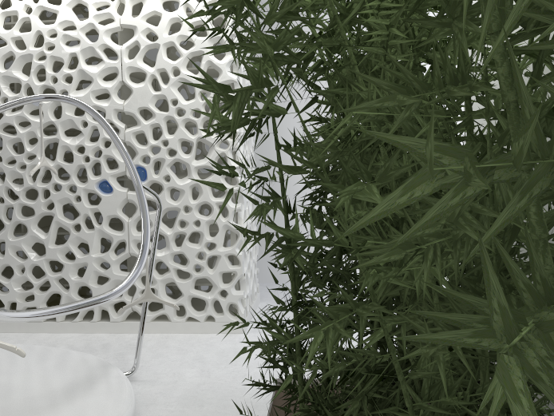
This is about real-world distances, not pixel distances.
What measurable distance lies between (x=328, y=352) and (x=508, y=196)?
38 centimetres

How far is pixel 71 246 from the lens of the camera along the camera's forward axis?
6.24m

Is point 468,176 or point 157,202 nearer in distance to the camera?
point 468,176

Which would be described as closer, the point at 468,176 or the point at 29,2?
the point at 468,176

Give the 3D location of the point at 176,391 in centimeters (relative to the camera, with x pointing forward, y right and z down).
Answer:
(473, -67, 122)

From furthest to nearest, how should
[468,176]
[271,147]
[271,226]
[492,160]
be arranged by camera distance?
1. [271,147]
2. [271,226]
3. [492,160]
4. [468,176]

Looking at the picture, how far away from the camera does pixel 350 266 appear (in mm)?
3529

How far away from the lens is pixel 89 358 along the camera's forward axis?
4991 mm

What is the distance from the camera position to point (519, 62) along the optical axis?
5.53 ft

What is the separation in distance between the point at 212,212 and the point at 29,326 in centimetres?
197

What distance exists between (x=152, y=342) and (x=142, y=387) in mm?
1141

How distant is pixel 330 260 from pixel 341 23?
4.64ft

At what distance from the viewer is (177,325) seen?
621 centimetres

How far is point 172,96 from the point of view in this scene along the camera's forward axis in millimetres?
6031

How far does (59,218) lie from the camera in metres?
6.21

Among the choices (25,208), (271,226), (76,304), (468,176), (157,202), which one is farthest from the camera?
(25,208)

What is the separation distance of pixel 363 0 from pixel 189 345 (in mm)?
4350

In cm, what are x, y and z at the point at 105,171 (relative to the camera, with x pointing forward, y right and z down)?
(614, -150, -32)

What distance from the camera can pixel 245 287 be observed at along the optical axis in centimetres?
631

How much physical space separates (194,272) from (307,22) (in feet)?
16.5

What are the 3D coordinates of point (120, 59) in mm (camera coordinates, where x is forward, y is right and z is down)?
(6042, -1356, -1284)

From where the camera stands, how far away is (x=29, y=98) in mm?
5464

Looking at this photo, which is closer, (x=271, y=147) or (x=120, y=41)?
(x=120, y=41)
